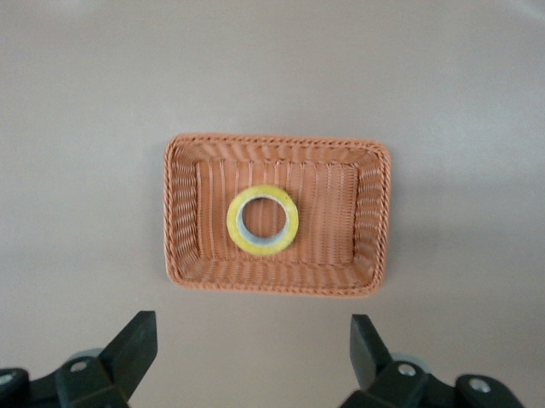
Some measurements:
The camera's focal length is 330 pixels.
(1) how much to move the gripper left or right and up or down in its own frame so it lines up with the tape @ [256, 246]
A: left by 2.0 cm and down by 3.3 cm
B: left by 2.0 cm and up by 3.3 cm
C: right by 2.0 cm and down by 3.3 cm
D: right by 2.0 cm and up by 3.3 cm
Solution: A
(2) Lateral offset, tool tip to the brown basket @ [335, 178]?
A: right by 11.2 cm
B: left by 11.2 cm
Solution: A
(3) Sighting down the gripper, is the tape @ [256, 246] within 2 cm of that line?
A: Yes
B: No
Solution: B
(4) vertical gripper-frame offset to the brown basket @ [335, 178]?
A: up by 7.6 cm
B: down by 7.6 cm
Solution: A
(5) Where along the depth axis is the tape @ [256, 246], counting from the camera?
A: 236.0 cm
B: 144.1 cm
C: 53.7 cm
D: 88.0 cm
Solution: C
